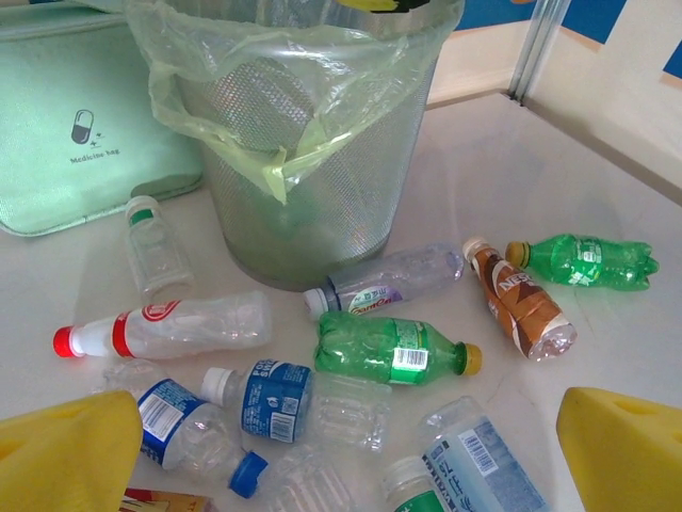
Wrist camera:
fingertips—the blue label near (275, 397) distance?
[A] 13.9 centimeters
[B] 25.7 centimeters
[B] 25.7 centimeters
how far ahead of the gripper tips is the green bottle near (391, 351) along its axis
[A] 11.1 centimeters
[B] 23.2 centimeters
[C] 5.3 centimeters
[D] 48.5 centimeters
[B] 23.2 centimeters
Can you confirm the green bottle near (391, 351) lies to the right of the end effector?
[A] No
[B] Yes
[B] Yes
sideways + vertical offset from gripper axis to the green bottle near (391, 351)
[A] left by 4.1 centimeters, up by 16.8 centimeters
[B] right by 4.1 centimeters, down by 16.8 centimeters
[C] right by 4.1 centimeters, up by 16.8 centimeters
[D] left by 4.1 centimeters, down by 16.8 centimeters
[B] right by 4.1 centimeters, down by 16.8 centimeters
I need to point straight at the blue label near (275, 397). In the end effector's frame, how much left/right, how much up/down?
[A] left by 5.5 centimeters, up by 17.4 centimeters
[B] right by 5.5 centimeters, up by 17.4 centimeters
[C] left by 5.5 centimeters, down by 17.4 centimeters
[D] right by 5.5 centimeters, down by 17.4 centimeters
[C] left by 5.5 centimeters, down by 17.4 centimeters
